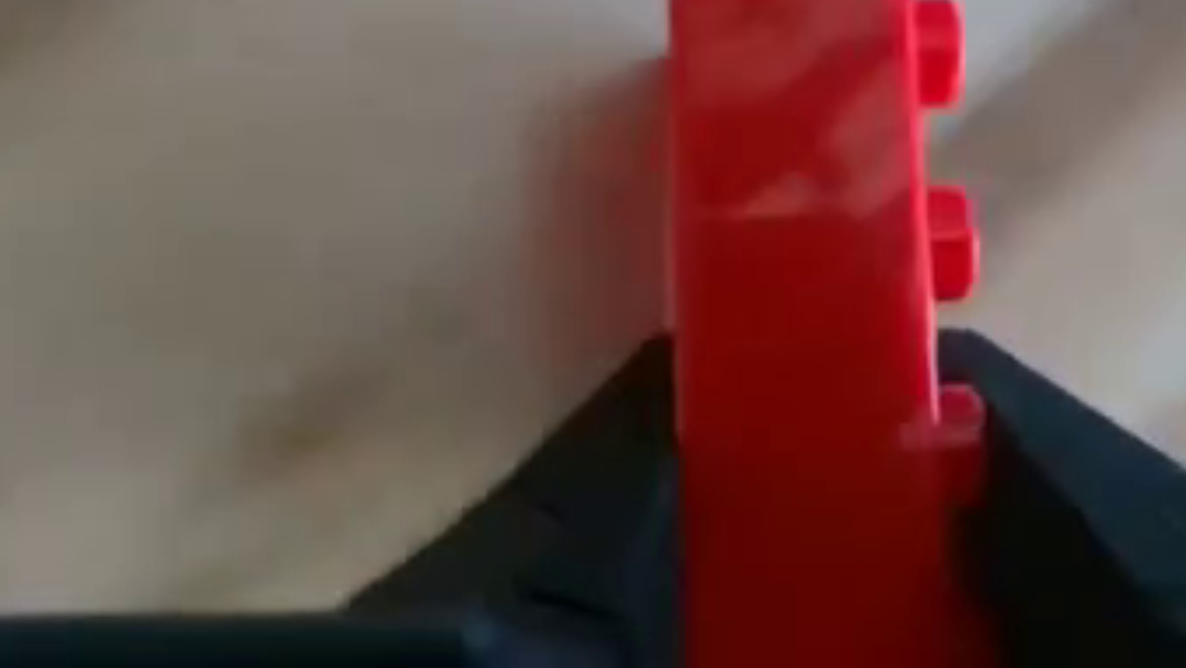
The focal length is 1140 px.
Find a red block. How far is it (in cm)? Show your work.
Pixel: (830, 638)
Edge pixels: (681, 369), (933, 363)
Apparent size = √((933 − 681)² + (369 − 363)²) = 252 px
Real size ≈ 1.9 cm
Depth = focal length × real size ÷ apparent size = 1140 × 1.9 ÷ 252 = 8.6 cm
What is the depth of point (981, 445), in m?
0.084
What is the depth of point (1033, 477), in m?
0.075
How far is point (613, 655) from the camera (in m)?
0.063
